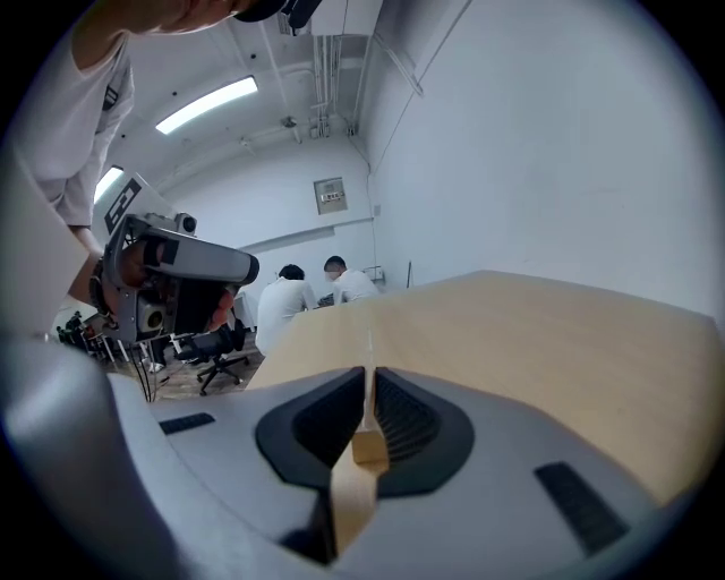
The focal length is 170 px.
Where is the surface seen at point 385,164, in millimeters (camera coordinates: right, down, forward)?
(235, -1417, 1736)

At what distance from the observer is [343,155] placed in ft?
7.508

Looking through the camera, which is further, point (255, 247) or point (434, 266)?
point (255, 247)

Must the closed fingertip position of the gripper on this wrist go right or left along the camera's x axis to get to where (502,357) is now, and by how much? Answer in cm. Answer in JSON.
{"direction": "right", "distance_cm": 23.3}

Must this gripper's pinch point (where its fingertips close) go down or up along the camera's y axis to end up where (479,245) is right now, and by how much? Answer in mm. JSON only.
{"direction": "up", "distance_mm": 279}

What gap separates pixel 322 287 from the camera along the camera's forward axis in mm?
2742

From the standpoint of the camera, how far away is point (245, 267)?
0.123 metres

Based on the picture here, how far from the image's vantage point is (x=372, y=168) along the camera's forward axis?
7.242ft

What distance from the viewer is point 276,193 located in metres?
2.279

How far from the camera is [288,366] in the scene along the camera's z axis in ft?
1.056

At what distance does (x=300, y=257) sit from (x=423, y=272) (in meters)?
1.911

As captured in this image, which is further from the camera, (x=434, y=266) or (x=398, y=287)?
(x=398, y=287)

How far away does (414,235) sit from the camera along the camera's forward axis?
5.124 ft

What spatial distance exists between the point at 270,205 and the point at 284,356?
8.945 ft

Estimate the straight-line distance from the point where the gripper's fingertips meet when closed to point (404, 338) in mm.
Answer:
274

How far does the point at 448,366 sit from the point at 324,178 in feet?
9.371

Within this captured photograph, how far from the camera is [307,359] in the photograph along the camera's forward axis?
33.9cm

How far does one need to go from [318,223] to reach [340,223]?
13.01 inches

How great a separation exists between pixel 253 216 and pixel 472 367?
10.133 feet

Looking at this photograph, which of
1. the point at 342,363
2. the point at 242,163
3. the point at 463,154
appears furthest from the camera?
the point at 242,163

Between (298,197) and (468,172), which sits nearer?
(468,172)

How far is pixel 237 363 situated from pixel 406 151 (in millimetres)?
3134

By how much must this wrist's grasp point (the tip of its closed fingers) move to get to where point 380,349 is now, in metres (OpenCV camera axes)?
(0.037, 0.075, 0.228)

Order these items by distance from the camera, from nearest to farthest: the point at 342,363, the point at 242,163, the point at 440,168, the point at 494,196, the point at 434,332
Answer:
the point at 342,363 < the point at 434,332 < the point at 494,196 < the point at 440,168 < the point at 242,163

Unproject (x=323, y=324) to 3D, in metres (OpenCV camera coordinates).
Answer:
(-0.135, 0.122, 0.532)

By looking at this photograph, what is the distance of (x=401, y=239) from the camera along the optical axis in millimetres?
1868

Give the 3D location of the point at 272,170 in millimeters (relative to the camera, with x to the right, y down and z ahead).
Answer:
(-1458, -1823, 2183)
